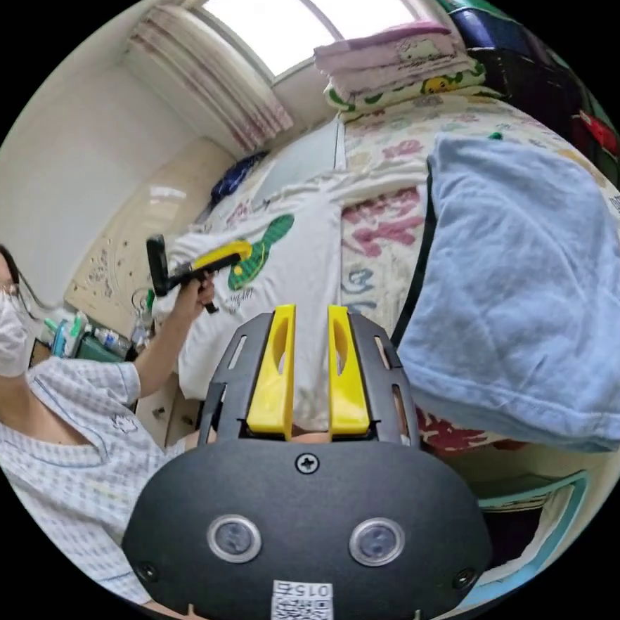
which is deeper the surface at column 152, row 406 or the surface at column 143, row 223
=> The surface at column 143, row 223
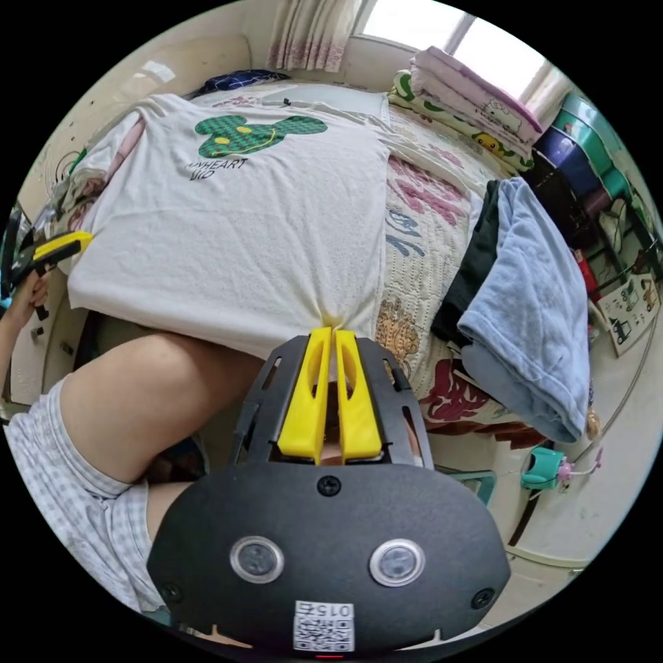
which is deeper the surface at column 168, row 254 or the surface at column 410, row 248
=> The surface at column 410, row 248
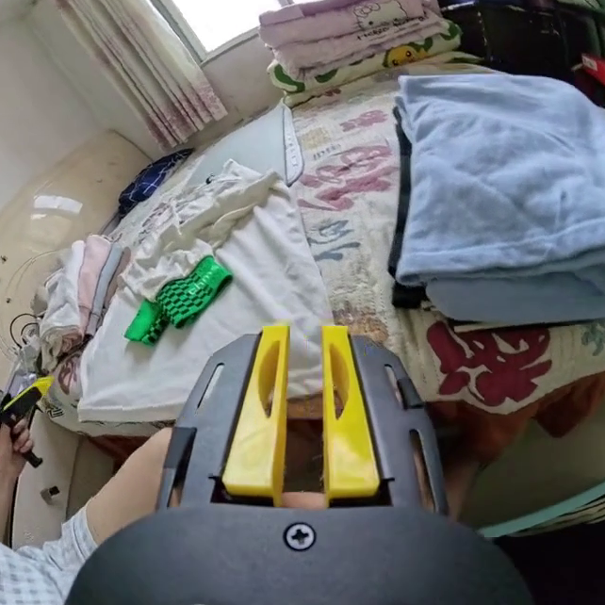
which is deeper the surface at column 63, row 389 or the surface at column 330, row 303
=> The surface at column 63, row 389
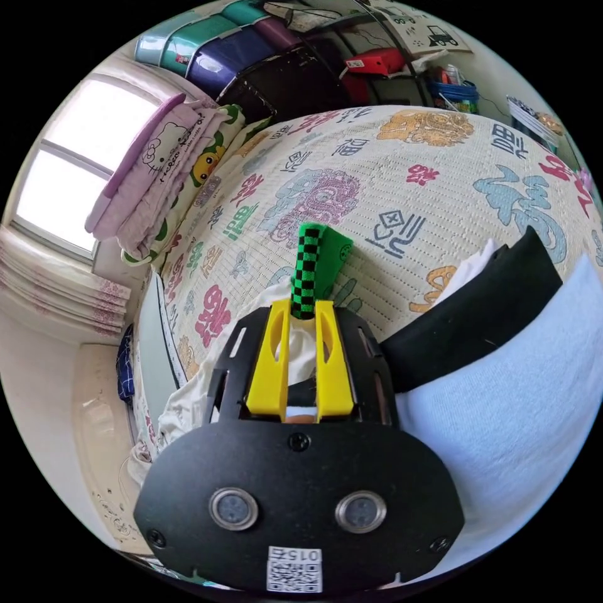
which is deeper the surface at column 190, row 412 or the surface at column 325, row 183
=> The surface at column 190, row 412
